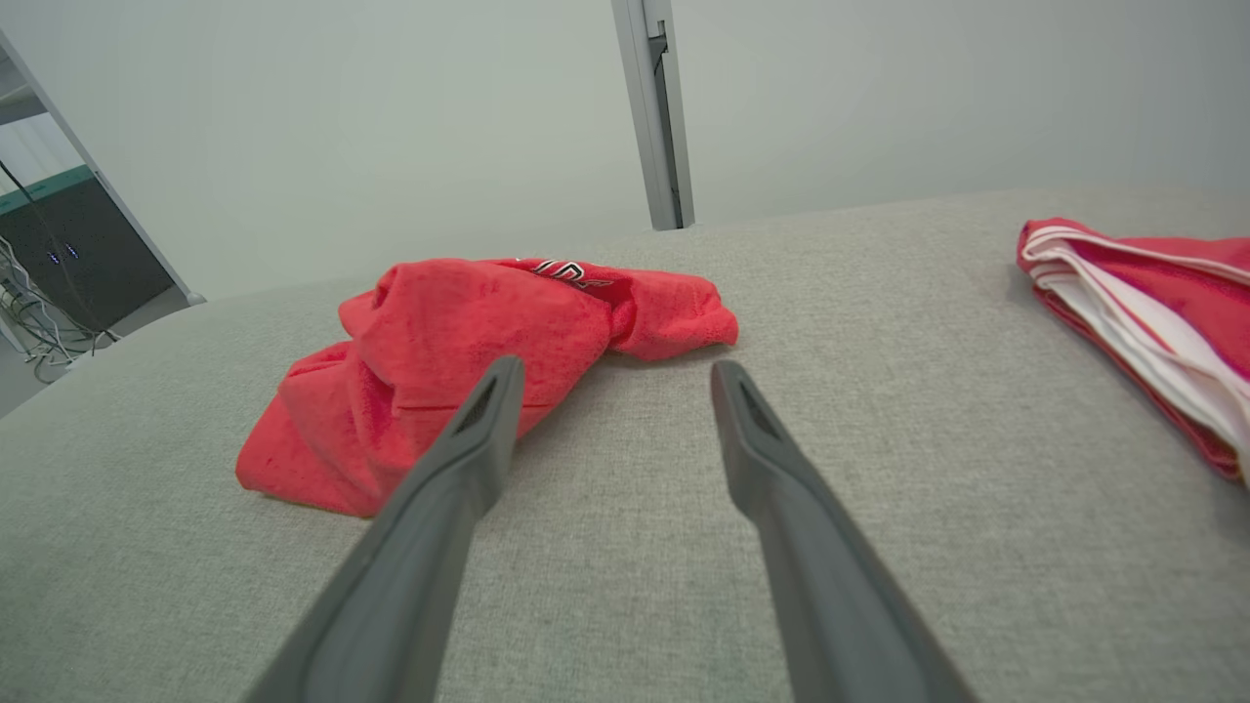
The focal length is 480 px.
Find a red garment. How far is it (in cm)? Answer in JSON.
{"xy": [453, 313], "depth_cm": 19.2}
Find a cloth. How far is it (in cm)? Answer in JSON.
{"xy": [1152, 294], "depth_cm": 19.3}
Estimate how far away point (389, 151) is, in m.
0.702
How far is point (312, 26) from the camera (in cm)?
61.5
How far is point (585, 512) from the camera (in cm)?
18.3
